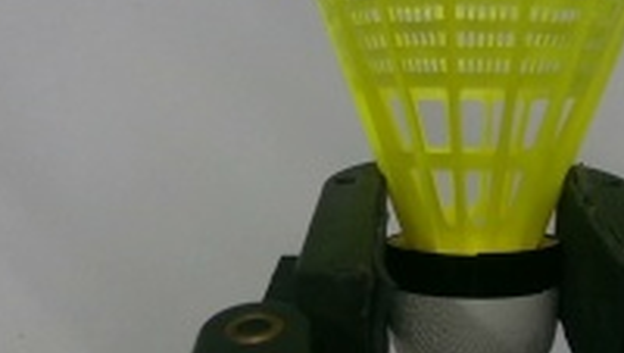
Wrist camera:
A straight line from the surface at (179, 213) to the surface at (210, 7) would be 7.9 cm long.
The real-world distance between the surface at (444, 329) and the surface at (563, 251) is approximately 2.0 cm.
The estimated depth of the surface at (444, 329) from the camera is 8.7 cm.
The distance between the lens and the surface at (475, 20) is 7.6 cm.
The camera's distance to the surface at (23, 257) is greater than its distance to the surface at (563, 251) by 13.5 cm.
